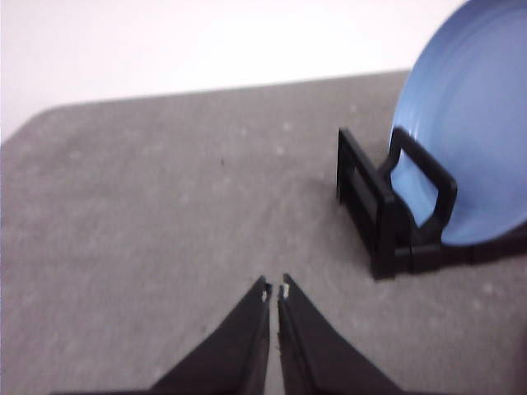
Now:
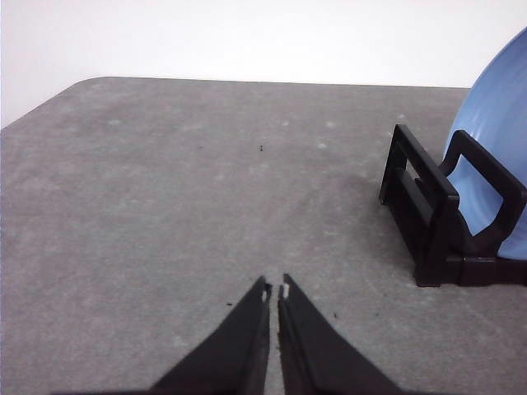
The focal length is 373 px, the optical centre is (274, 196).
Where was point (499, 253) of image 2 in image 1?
[442, 240]
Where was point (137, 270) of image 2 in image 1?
[113, 308]
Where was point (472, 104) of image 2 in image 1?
[408, 98]
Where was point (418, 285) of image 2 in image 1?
[375, 281]
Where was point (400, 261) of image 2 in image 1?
[358, 258]
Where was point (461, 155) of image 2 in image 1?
[402, 150]
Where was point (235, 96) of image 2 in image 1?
[192, 109]
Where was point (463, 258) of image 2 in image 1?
[411, 250]
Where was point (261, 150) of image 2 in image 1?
[222, 163]
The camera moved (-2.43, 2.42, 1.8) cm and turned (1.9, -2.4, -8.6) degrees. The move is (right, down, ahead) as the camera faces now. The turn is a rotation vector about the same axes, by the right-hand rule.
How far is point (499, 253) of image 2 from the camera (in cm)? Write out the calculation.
Match in image 1: (442, 240)
Lens distortion: small
Corrected for the turn = (442, 240) rotated by (-1.9, 2.4, 8.6) degrees = (452, 280)
Shift in x = 452 - 499 = -47 px
Pixels from centre = 452 - 274 = 178 px
Depth = (focal length · move right - pixels from centre · move ahead) / shift = (373 · (-2.43) - 178 · 1.8) / (-47) = (-906.39 - 320.4) / (-47) = -1226.79 / (-47) = 26.1 cm
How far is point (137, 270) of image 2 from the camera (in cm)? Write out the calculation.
Match in image 1: (113, 308)
Lens distortion: small
Corrected for the turn = (113, 308) rotated by (-1.9, 2.4, 8.6) degrees = (114, 295)
Shift in y = 295 - 270 = 25 px
Pixels from centre = 295 - 196 = 99 px
Depth = (focal length · move down - pixels from centre · move ahead) / shift = (373 · 2.42 - 99 · 1.8) / 25 = (902.66 - 178.2) / 25 = 724.46 / 25 = 29.0 cm
